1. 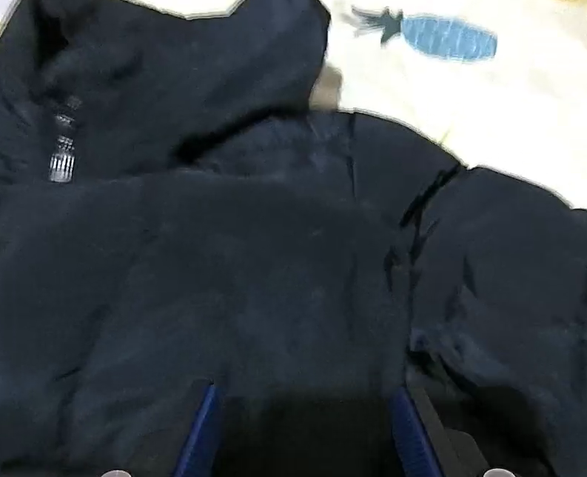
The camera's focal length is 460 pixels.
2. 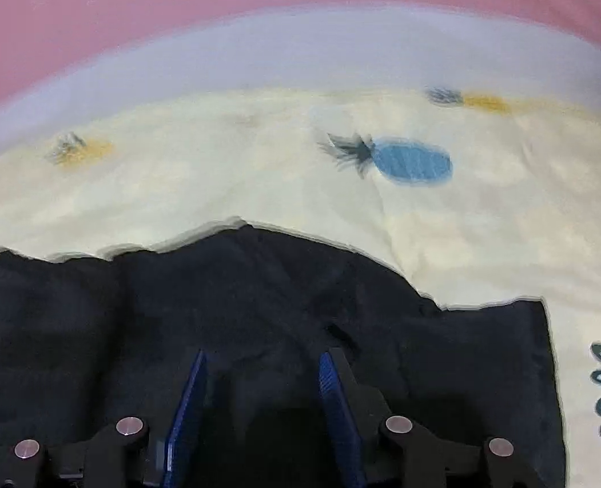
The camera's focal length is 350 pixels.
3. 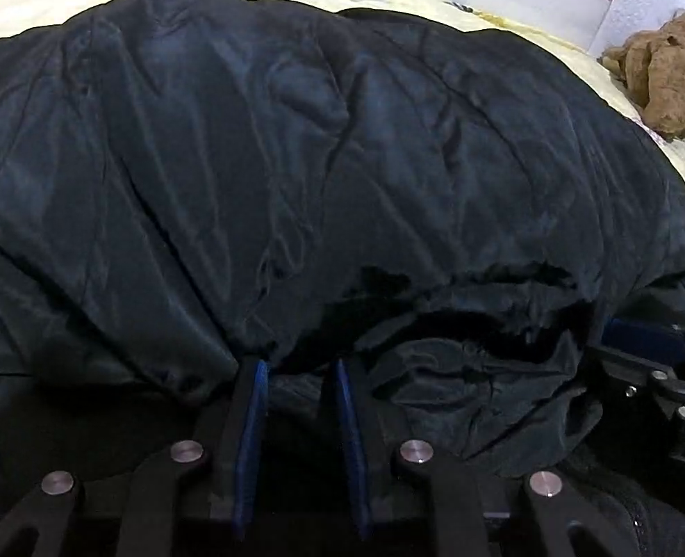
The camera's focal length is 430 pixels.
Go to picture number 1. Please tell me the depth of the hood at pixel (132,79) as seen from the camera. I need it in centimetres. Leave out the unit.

27.5

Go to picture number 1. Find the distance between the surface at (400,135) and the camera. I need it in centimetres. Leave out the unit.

23.9

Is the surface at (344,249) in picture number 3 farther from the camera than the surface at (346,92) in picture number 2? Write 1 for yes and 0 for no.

0

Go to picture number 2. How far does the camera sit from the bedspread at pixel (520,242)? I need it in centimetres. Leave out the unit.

29.6

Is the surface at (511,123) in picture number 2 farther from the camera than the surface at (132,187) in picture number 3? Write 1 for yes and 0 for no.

1

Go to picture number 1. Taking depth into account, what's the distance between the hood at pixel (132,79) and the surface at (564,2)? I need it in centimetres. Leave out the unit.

58.2

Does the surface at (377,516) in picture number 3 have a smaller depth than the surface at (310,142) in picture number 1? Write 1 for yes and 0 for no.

1

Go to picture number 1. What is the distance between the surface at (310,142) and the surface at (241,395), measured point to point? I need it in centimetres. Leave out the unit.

14.0

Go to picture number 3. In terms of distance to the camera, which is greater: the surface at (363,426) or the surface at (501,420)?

surface at (501,420)

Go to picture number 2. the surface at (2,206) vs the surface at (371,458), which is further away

surface at (2,206)

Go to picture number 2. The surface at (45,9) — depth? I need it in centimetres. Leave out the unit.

43.6

